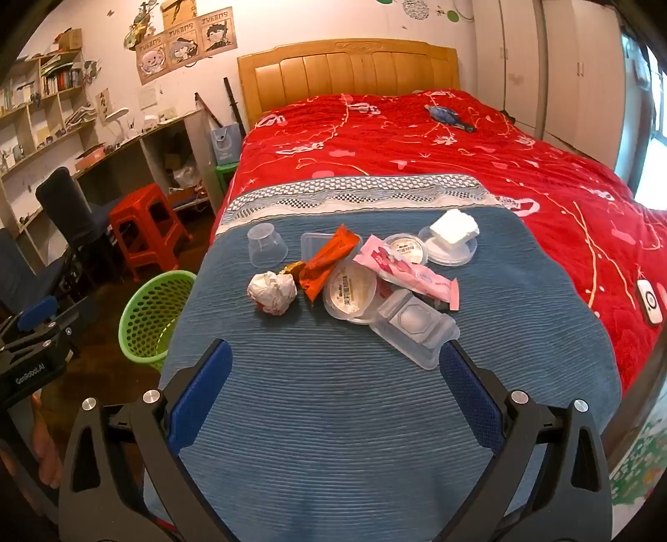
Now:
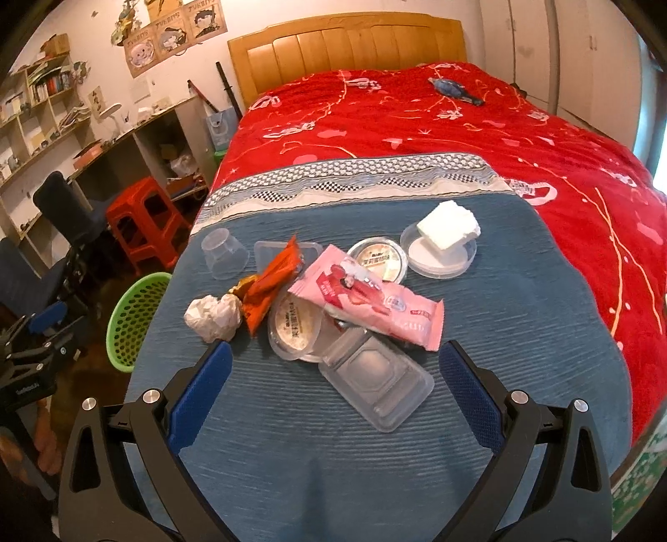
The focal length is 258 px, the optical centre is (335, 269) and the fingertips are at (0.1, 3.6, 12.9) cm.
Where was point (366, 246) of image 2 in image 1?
[394, 239]
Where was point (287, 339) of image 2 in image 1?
[340, 306]
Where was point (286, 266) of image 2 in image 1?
[345, 245]
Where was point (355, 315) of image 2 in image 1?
[401, 279]
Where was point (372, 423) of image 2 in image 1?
[419, 363]
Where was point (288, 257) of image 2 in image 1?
[342, 240]
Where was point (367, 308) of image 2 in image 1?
[408, 275]
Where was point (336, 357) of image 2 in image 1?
[389, 311]
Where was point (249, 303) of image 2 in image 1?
[306, 278]
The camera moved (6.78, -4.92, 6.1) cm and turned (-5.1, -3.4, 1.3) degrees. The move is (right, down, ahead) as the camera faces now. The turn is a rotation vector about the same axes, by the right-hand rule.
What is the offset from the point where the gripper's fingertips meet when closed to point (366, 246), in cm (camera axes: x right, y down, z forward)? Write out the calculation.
In image 1: (394, 239)
Lens distortion: small
Corrected for the turn = (394, 239) rotated by (5.1, 3.4, -1.3) degrees = (410, 213)
Parallax in x = 410 - 366 = 44 px
Pixels from centre = 410 - 335 = 75 px
Depth = (focal length * move right - pixels from centre * move ahead) / parallax = (258 * 6.78 - 75 * 6.1) / 44 = (1749.24 - 457.5) / 44 = 1291.74 / 44 = 29.4 cm
Right of the camera = (x - centre x) * depth / focal length = (366 - 335) * 29.4 / 258 = 3.5 cm
Down from the camera = (y - centre y) * depth / focal length = (246 - 269) * 29.4 / 258 = -2.6 cm
Offset = (right, down, depth) - fingertips = (3.5, -2.6, 29.4) - (0.1, 3.6, 12.9) = (3.4, -6.2, 16.5) cm
Between the fingers? no
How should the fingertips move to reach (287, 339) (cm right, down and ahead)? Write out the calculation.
In image 1: (340, 306)
Lens distortion: small
Corrected for the turn = (340, 306) rotated by (5.1, 3.4, -1.3) degrees = (356, 283)
Parallax in x = 356 - 287 = 69 px
Pixels from centre = 356 - 335 = 21 px
Depth = (focal length * move right - pixels from centre * move ahead) / parallax = (258 * 6.78 - 21 * 6.1) / 69 = (1749.24 - 128.1) / 69 = 1621.14 / 69 = 23.5 cm
Right of the camera: about -4.6 cm
Down from the camera: about 6.6 cm
Offset = (right, down, depth) - fingertips = (-4.6, 6.6, 23.5) - (0.1, 3.6, 12.9) = (-4.7, 3.0, 10.6) cm
Between the fingers? no
